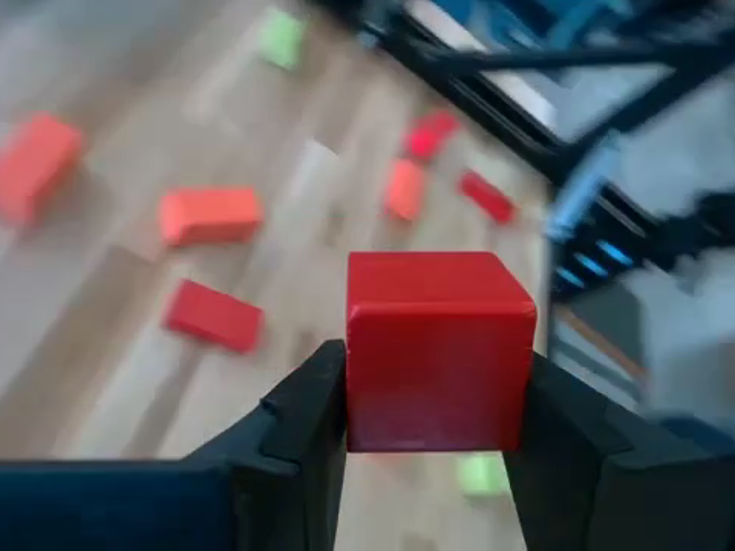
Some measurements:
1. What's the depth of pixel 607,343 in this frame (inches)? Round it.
85 in
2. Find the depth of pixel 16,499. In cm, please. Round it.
4 cm
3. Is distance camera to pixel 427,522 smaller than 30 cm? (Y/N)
N
